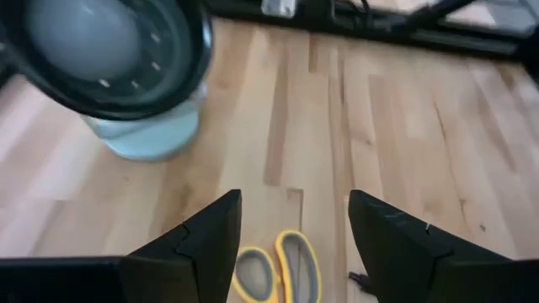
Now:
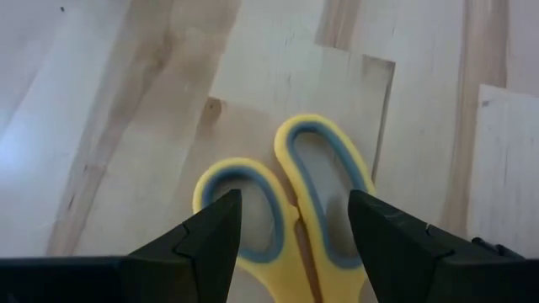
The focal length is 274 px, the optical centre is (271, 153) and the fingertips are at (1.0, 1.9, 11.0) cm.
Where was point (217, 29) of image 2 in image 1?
[212, 181]
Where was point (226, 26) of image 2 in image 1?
[217, 179]
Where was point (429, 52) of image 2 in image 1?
[318, 183]
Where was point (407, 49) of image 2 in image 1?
[308, 180]
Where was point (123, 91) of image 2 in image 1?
[166, 220]
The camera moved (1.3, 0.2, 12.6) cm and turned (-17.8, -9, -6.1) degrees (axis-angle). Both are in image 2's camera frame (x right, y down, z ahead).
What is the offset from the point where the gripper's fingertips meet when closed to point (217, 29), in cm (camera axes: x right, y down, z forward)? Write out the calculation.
Same point in image 1: (212, 181)
Lens distortion: small
Without the rotation = (212, 181) rotated by (17.8, 9, 6.1) degrees = (257, 91)
Disparity in y = 91 - 29 = 62 px
Pixels from centre = 91 - 153 = -62 px
Depth = (focal length * move down - pixels from centre * move ahead) / disparity = (274 * 0.2 - (-62) * 12.6) / 62 = (54.8 - (-781.2)) / 62 = 836 / 62 = 13.5 cm
Right of the camera = (x - centre x) * depth / focal length = (217 - 271) * 13.5 / 274 = -2.7 cm
Down from the camera = (y - centre y) * depth / focal length = (29 - 153) * 13.5 / 274 = -6.1 cm
Offset = (right, down, depth) - fingertips = (-2.7, -6.1, 13.5) - (1.0, 1.9, 11.0) = (-3.7, -8.0, 2.5) cm
Between the fingers? no
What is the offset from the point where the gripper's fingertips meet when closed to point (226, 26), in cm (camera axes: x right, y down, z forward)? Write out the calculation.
Same point in image 1: (217, 179)
Lens distortion: small
Without the rotation = (217, 179) rotated by (17.8, 9, 6.1) degrees = (262, 89)
Disparity in y = 89 - 26 = 63 px
Pixels from centre = 89 - 153 = -64 px
Depth = (focal length * move down - pixels from centre * move ahead) / disparity = (274 * 0.2 - (-64) * 12.6) / 63 = (54.8 - (-806.4)) / 63 = 861.2 / 63 = 13.7 cm
Right of the camera = (x - centre x) * depth / focal length = (226 - 271) * 13.7 / 274 = -2.2 cm
Down from the camera = (y - centre y) * depth / focal length = (26 - 153) * 13.7 / 274 = -6.3 cm
Offset = (right, down, depth) - fingertips = (-2.2, -6.3, 13.7) - (1.0, 1.9, 11.0) = (-3.2, -8.2, 2.7) cm
Between the fingers? no
